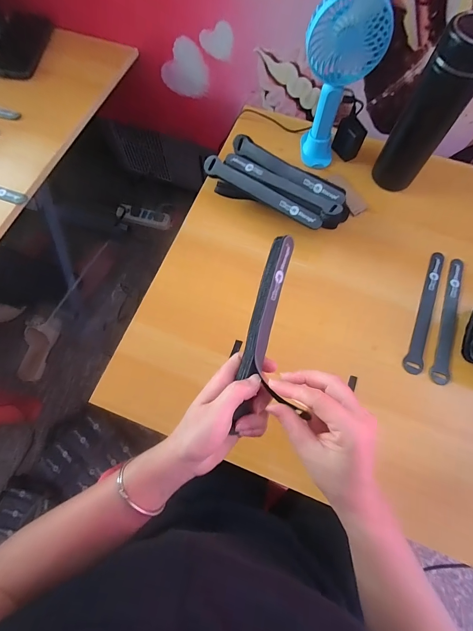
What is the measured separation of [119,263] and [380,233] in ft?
2.626

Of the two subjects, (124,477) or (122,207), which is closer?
(124,477)

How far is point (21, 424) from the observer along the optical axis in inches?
34.09

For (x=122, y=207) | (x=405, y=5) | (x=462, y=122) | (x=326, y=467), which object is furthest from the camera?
(x=122, y=207)

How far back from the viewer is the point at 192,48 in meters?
0.624

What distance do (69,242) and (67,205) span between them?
0.123 meters

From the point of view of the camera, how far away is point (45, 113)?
1.875 ft

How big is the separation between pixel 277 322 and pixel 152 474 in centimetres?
25.0

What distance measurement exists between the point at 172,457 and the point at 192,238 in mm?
329

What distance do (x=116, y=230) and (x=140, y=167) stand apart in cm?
26.4

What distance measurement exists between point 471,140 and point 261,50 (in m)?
0.430

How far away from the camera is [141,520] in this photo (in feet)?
0.912

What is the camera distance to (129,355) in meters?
0.429

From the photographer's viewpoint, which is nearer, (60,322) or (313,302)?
(313,302)

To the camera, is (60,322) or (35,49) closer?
(35,49)

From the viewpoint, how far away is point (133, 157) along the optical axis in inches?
41.91

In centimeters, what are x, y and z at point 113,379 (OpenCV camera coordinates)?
(-16.8, 8.7, 41.8)

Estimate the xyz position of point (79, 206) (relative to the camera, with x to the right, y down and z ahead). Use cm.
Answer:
(-54.2, -37.5, 105.2)

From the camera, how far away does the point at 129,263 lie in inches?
40.07

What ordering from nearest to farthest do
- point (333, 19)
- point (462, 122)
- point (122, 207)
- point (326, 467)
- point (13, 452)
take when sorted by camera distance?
point (326, 467), point (333, 19), point (462, 122), point (13, 452), point (122, 207)

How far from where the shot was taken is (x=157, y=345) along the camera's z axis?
44.3 cm

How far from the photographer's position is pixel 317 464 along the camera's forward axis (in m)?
0.256

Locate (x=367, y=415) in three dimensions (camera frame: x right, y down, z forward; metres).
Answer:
(0.111, 0.084, 0.258)
